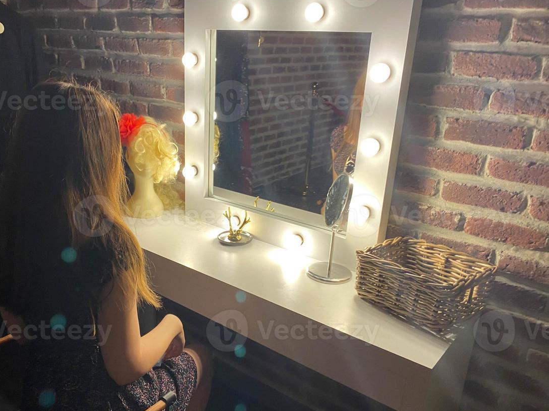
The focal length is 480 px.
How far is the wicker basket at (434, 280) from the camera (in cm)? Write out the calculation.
Edges: (355, 255), (484, 305)
Real size ≈ 32.6 cm
Apparent size = √((484 - 355)² + (305 - 255)²) = 138 px
Depth = focal length × real size / apparent size = 480 × 32.6 / 138 = 113.4 cm
